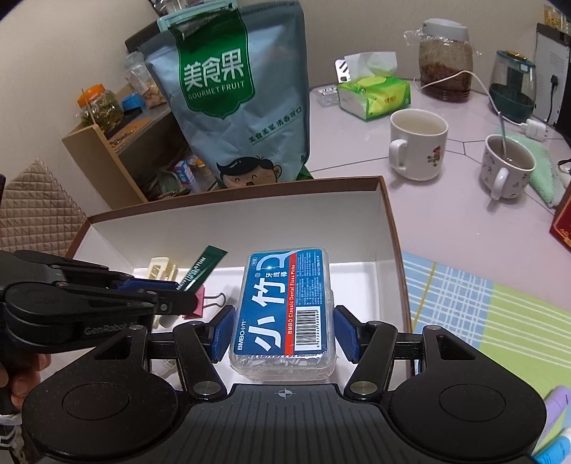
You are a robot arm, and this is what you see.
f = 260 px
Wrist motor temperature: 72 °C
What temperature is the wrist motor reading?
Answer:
72 °C
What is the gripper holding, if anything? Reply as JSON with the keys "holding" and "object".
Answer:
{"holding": true, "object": "clear package with a blue label and a barcode"}
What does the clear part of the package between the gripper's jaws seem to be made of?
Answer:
Clear plastic
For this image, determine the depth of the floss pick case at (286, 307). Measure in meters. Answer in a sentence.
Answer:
That's 0.131 m.
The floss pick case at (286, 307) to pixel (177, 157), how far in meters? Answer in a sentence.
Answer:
They're about 1.062 m apart.
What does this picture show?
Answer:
A black gripper holds a small labelled package over an open drawer or box, with mugs, jars and a large bag on the surface behind it.
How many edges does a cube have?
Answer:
12 edges
